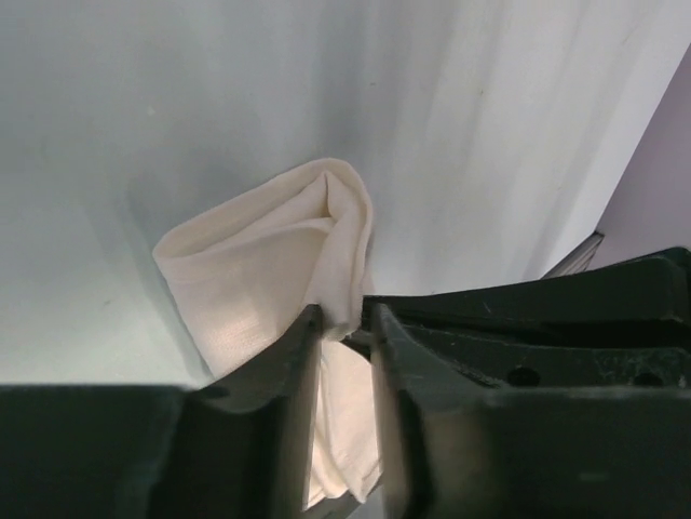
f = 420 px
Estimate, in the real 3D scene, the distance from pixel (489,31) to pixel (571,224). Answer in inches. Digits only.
16.3

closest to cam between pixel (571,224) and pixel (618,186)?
pixel (571,224)

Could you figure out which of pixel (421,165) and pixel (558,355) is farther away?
pixel (421,165)

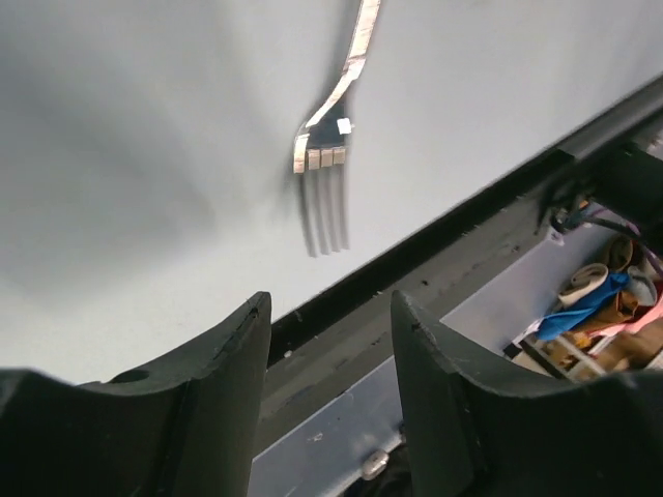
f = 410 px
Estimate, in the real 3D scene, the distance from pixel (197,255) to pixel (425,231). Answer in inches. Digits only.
6.6

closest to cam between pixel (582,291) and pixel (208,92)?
pixel (208,92)

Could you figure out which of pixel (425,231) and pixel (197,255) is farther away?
pixel (425,231)

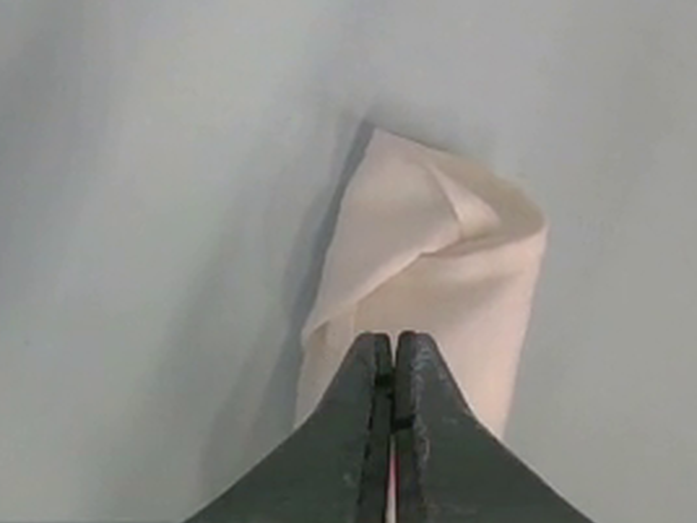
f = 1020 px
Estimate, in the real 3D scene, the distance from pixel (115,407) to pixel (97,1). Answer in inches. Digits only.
5.0

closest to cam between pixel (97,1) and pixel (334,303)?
pixel (97,1)

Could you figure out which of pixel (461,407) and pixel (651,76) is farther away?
pixel (651,76)

